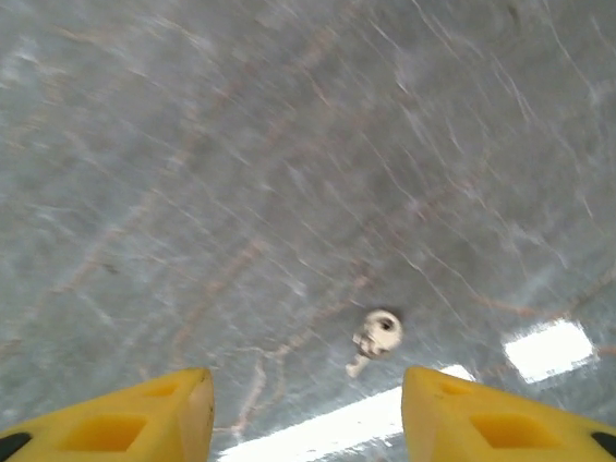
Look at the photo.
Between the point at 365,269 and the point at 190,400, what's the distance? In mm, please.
That's roughly 95 mm.
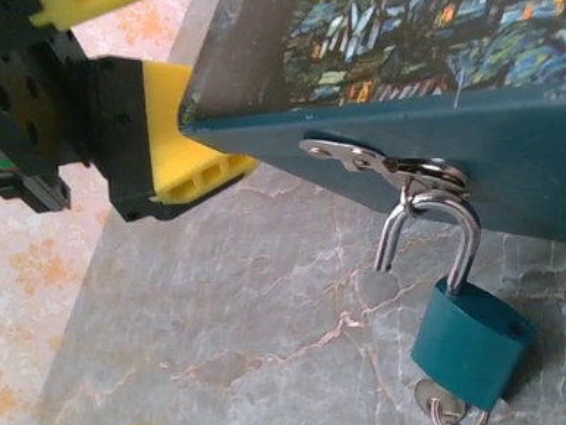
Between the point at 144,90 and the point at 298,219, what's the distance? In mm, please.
That's roughly 81 mm.
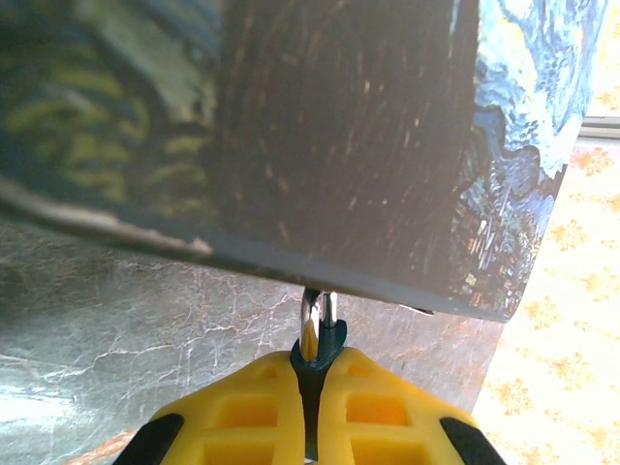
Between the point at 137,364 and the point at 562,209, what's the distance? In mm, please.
That's roughly 750 mm.
